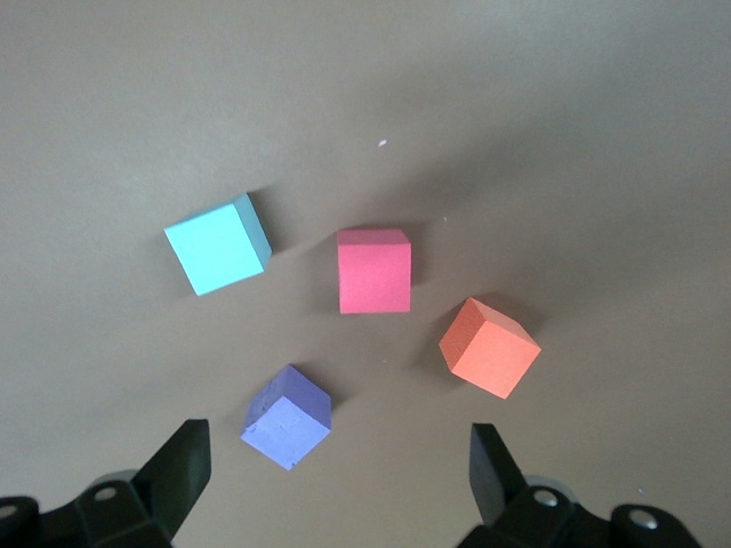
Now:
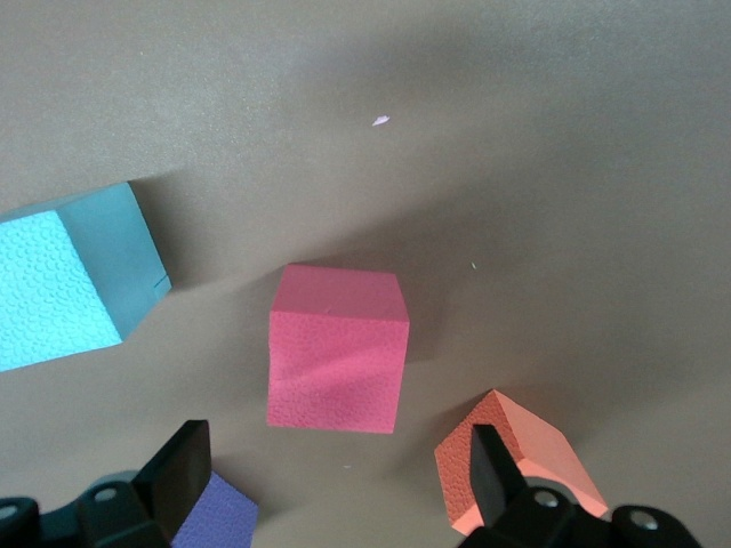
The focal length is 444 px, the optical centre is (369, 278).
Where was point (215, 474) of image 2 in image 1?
[301, 375]
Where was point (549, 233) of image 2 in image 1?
[486, 195]
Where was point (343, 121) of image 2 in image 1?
[361, 146]
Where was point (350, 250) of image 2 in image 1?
[372, 218]
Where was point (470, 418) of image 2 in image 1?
[458, 318]
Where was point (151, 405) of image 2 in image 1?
[261, 331]
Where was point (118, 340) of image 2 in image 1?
[260, 271]
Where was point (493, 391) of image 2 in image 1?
[470, 298]
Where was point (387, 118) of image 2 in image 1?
[386, 140]
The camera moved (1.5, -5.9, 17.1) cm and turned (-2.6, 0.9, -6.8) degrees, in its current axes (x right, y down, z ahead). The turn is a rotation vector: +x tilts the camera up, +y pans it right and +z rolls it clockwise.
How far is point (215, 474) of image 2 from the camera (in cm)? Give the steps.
In image 1: (301, 375)
Lens distortion: small
Without the rotation = (301, 375) rotated by (2.6, -0.9, 6.8) degrees = (285, 345)
Shift in y = 345 - 474 = -129 px
Pixels from centre = 345 - 278 = 67 px
Depth = (focal length × move down - pixels from centre × move ahead) / shift = (444 × (-5.9) - 67 × 17.1) / (-129) = (-2619.6 - 1145.7) / (-129) = -3765.3 / (-129) = 29.2 cm
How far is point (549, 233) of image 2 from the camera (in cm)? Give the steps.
In image 1: (486, 195)
Lens distortion: small
Without the rotation = (486, 195) rotated by (2.6, -0.9, 6.8) degrees = (490, 189)
Shift in x = 490 - 549 = -59 px
Pixels from centre = 490 - 369 = 121 px
Depth = (focal length × move right - pixels from centre × move ahead) / shift = (444 × 1.5 - 121 × 17.1) / (-59) = (666 - 2069.1) / (-59) = -1403.1 / (-59) = 23.8 cm
